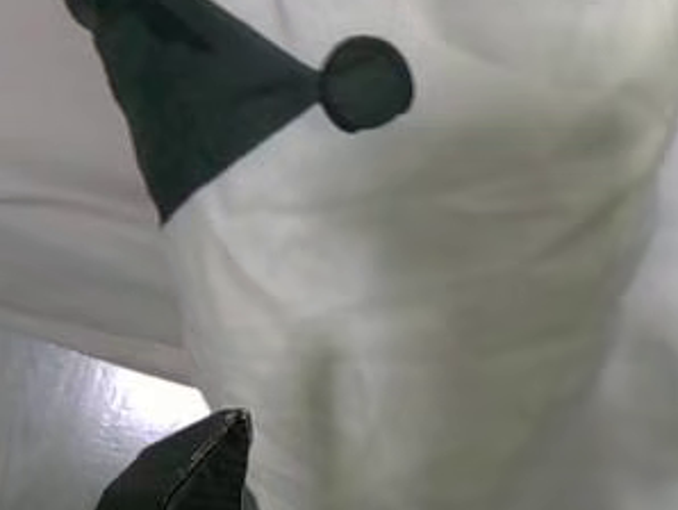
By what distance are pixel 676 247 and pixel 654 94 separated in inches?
2.59

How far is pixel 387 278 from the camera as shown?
0.185m

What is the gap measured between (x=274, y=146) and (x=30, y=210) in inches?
4.38

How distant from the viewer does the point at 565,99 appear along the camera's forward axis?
17.9 centimetres

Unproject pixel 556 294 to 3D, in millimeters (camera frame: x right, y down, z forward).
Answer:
(46, 8, 189)

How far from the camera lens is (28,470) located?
0.661m

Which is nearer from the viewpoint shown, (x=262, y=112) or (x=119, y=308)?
(x=262, y=112)

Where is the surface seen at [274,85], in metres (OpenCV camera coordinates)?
(-0.012, -0.032, 0.180)

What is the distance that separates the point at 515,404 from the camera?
0.193m

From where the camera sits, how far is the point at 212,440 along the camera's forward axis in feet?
0.330

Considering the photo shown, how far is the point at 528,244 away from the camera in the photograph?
185 millimetres

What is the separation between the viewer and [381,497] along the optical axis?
193 millimetres

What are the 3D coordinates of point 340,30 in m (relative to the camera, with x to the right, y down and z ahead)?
(0.001, -0.043, 0.180)

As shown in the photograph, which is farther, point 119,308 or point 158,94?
point 119,308

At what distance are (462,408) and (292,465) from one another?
38mm

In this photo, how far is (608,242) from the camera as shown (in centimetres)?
19.0

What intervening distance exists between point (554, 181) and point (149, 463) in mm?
113

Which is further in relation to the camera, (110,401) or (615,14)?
(110,401)

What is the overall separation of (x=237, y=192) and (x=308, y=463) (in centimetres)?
5.8

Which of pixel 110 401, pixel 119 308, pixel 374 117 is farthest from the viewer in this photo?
pixel 110 401

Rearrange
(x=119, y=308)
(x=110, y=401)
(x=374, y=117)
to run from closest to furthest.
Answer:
(x=374, y=117) < (x=119, y=308) < (x=110, y=401)

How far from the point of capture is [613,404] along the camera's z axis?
0.752 ft

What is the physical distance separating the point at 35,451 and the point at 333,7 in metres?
0.556
